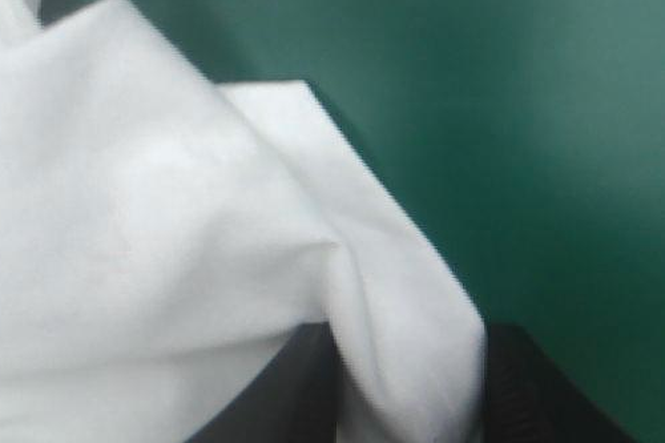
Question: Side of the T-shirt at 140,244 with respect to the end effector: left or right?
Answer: Left.

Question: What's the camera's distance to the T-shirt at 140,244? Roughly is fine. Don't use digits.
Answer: Eleven centimetres.

